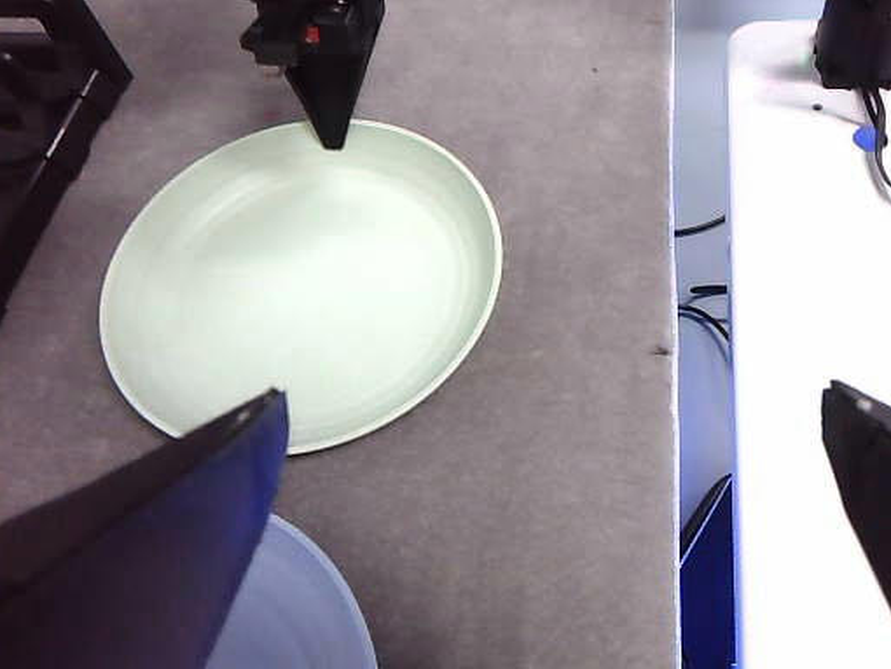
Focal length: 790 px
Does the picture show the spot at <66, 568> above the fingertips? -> no
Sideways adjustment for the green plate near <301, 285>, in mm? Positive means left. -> +137
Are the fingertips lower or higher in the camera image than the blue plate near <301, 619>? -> higher
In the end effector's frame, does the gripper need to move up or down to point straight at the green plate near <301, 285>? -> down
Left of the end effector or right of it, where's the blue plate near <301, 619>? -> left
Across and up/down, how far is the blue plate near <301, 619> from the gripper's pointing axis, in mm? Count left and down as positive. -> (+103, +181)
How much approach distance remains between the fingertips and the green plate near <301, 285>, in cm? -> 27.7
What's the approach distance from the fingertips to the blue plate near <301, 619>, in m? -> 0.136
